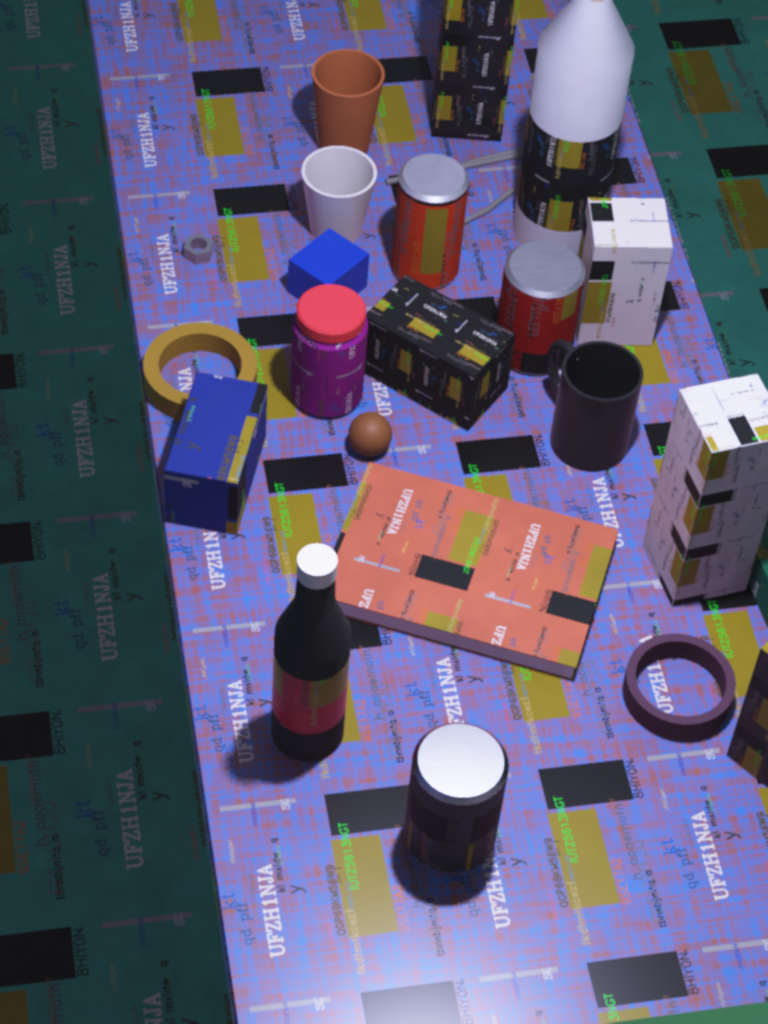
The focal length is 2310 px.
**Question:** For this image, determine the depth of the cup at column 346, row 97. Answer in m.
**Answer:** Around 2.25 metres.

**Question:** Which of the spot at column 120, row 441 or the can at column 540, row 301 is the shorter distance from the camera?
**Answer:** The can at column 540, row 301.

**Question:** Estimate the distance between the camera and the box at column 438, row 352. Answer in m.
**Answer:** Around 2.07 metres.

**Question:** Would you say the spot at column 492, row 574 lies more than 0.9 metres from where the camera is? Yes or no?
**Answer:** Yes.

**Question:** How far away from the viewer does the spot at column 473, row 89 sit, in m?
**Answer:** Around 2.31 metres.

**Question:** Is the spot at column 675, row 206 farther from the camera than the spot at column 175, row 410, or is it the other way around?
**Answer:** The spot at column 675, row 206.

**Question:** Where along the depth axis is the spot at column 351, row 303, counting from the camera, in m?
**Answer:** Around 2.05 metres.

